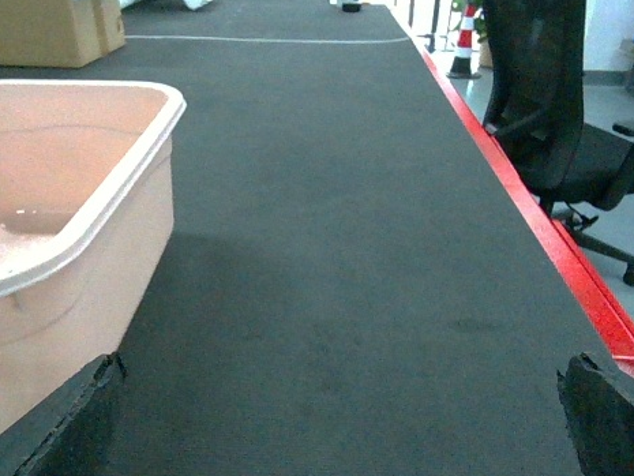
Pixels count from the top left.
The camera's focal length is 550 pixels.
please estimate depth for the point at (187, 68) Around 46.1 inches
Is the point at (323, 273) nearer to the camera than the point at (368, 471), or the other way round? The point at (368, 471)
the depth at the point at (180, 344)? Around 16.7 inches
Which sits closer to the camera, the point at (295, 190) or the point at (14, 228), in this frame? The point at (14, 228)
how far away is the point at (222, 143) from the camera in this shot Around 31.8 inches
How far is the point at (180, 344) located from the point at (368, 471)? Around 6.9 inches
